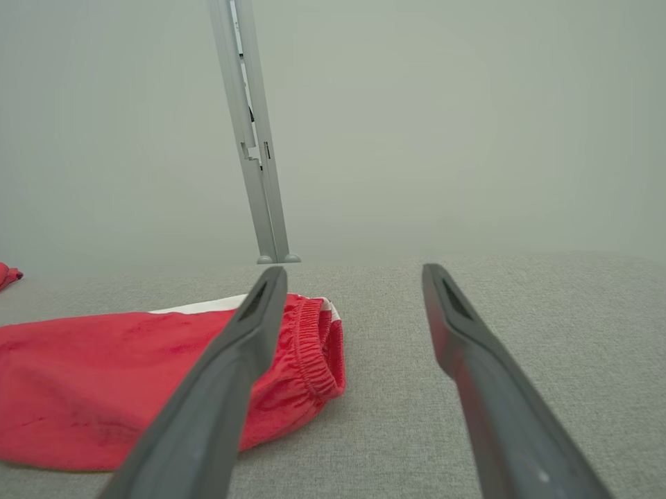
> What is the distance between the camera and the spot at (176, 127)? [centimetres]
Roughly 72.2 cm from the viewpoint.
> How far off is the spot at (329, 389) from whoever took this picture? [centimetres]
Roughly 22.4 cm.
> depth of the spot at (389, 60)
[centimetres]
The depth is 63.0 cm.
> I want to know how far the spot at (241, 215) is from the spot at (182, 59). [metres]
Roughly 0.331 m in a straight line.
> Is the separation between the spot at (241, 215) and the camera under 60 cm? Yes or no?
no
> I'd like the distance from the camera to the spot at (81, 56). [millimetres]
Its depth is about 677 mm.
